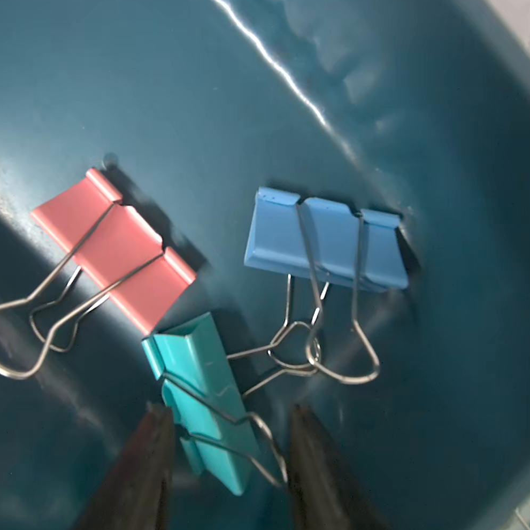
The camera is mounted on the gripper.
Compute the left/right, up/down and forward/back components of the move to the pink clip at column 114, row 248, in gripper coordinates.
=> In the end effector's own frame, reaching the pink clip at column 114, row 248 takes a move of 3.9 cm left, 2.7 cm up and 3.9 cm forward.
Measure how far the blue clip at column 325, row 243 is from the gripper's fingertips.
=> I estimate 5.7 cm.
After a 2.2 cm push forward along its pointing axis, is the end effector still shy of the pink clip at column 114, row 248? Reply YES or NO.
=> YES
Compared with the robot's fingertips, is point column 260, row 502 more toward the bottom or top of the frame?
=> Point column 260, row 502 is nearer the bottom of the frame than the robot's fingertips.
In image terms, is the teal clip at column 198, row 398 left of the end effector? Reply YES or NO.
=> YES
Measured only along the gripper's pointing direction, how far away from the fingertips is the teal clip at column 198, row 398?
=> Roughly 2.0 cm ahead of the tips.
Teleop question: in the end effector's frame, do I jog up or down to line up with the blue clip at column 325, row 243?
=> In the gripper's frame, pointing straight at the blue clip at column 325, row 243 requires the gripper to move up.
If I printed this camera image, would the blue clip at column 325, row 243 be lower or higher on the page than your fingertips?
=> In the camera image, the blue clip at column 325, row 243 appears higher than the fingertips.
